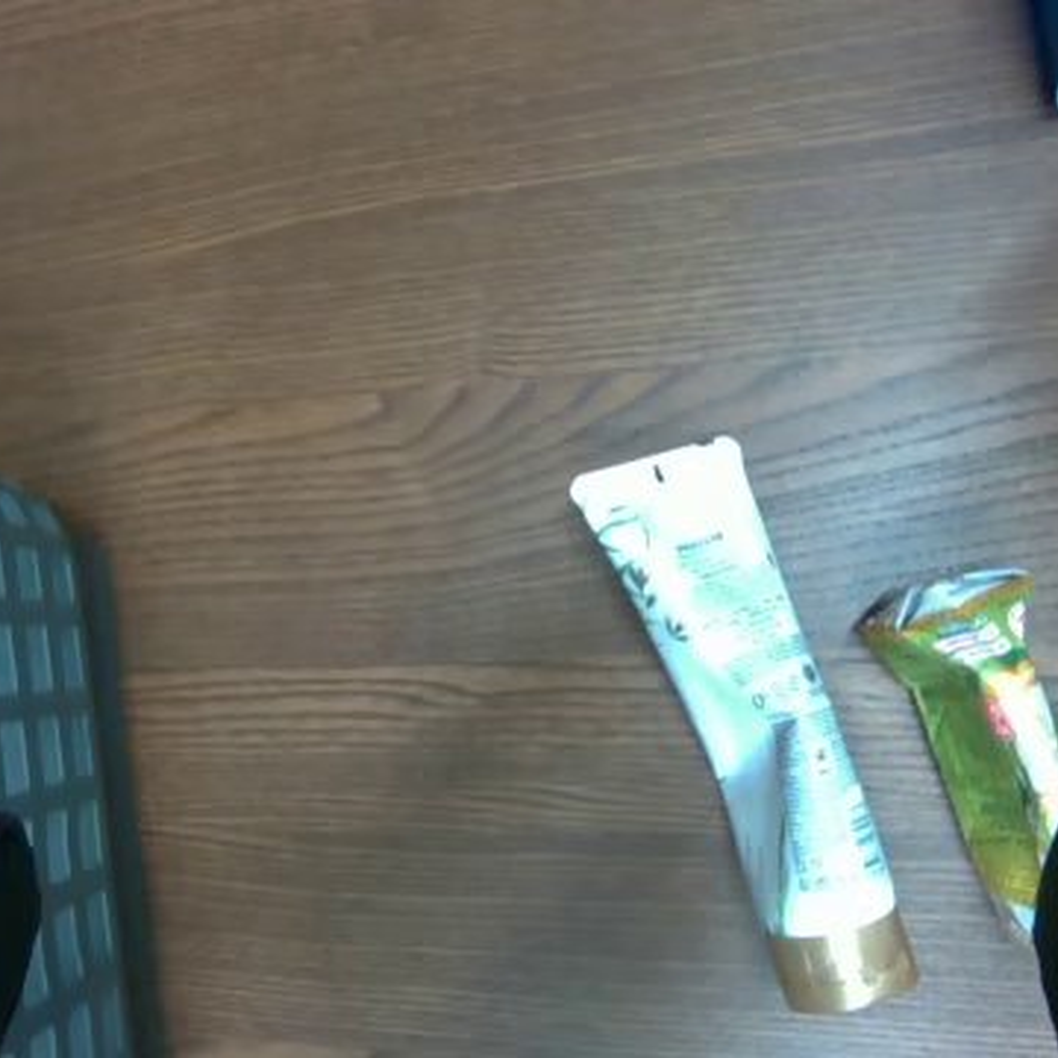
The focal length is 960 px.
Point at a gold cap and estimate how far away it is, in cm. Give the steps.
Pixel: (847, 971)
Opposite edges: (782, 981), (911, 953)
Span in the image = sqrt((911 - 782)^2 + (981 - 953)^2) = 132 px
True span: about 4.5 cm
Distance from the camera = focal length * true span / span in the image = 960 * 4.5 / 132 = 32.7 cm
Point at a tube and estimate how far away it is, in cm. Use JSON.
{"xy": [671, 509], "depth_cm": 37.4}
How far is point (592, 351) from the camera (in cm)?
41.7
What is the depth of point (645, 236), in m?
0.417
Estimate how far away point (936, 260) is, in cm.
39.0
